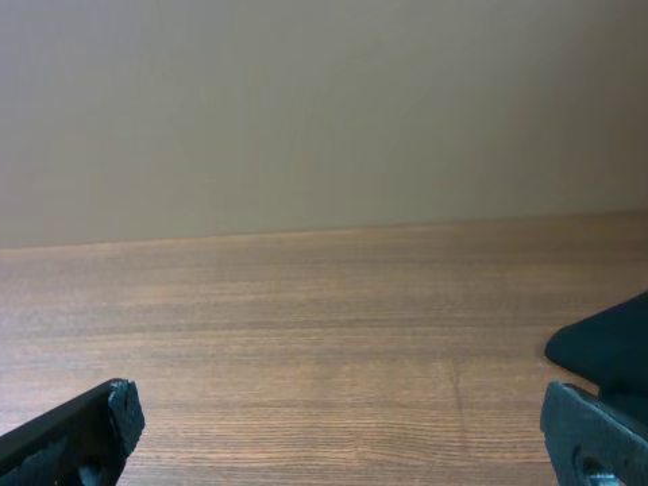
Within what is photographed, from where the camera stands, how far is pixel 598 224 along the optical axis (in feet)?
1.840

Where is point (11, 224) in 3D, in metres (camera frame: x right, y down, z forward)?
(-0.463, -0.027, 0.665)

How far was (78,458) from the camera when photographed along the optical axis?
7.7 cm

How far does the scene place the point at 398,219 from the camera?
614 mm

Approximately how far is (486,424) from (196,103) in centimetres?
48.4

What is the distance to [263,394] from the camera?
1.165ft

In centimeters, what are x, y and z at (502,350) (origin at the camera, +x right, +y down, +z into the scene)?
(15.5, 9.3, 37.1)

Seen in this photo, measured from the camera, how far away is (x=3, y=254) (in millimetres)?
668

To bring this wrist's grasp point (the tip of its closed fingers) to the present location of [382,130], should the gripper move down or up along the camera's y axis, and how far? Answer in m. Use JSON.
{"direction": "up", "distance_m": 0.179}

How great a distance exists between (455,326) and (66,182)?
21.85 inches

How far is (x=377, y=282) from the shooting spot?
490mm

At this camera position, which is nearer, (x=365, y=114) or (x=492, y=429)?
(x=492, y=429)

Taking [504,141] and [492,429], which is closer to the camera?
[492,429]

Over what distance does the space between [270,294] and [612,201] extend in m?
0.476

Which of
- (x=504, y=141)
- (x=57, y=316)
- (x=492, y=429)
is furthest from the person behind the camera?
(x=504, y=141)

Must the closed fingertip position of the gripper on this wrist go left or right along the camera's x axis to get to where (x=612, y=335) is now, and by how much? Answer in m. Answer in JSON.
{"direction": "right", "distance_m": 0.236}

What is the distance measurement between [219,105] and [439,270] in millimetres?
340

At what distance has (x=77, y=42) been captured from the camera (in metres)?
0.534

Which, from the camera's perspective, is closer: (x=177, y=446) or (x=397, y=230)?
(x=177, y=446)

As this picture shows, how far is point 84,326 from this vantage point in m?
0.473

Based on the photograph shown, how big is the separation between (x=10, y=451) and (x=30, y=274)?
0.638 m

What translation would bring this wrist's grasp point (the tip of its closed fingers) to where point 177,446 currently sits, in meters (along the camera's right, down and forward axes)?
(-0.109, 0.112, 0.224)

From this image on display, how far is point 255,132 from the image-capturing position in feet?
1.874

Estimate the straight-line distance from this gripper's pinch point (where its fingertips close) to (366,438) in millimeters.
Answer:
238

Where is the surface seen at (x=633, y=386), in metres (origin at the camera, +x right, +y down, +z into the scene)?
(0.221, 0.102, 0.300)

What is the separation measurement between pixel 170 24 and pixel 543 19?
0.430 m

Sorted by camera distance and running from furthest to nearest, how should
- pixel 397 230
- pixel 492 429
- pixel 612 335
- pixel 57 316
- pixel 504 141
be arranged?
1. pixel 397 230
2. pixel 504 141
3. pixel 57 316
4. pixel 612 335
5. pixel 492 429
